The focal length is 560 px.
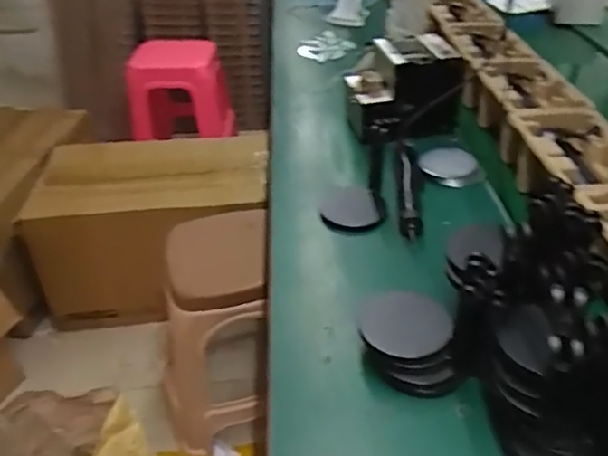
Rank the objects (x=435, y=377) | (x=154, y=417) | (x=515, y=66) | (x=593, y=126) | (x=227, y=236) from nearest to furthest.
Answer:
(x=435, y=377) → (x=593, y=126) → (x=515, y=66) → (x=227, y=236) → (x=154, y=417)

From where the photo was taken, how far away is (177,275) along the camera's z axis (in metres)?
1.34

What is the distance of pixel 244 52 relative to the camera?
240.9 cm

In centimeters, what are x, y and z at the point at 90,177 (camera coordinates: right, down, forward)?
(-60.6, -14.5, 165.8)

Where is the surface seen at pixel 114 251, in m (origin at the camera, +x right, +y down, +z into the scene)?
(-0.485, 0.060, 1.496)

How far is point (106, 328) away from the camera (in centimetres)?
165.3

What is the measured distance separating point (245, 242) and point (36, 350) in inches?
30.03

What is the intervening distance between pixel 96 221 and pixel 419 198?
36.99 inches

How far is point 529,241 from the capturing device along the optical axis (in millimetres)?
517

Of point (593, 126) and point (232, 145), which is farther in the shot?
point (232, 145)

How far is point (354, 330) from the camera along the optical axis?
2.103 ft

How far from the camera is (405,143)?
0.95m

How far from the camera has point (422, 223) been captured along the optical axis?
776 millimetres

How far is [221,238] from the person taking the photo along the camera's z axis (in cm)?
130.9

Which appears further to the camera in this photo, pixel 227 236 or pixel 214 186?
pixel 214 186

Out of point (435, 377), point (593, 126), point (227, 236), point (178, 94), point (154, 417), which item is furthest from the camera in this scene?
point (178, 94)

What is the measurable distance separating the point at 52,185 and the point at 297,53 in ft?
2.53

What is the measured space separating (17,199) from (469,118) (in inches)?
43.12

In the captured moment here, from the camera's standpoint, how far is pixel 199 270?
133.6 cm

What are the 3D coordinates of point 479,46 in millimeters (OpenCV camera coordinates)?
(365, -376, 1124)

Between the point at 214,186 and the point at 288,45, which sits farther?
the point at 214,186

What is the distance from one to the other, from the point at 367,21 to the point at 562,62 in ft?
2.08

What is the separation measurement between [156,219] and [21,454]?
0.74 meters
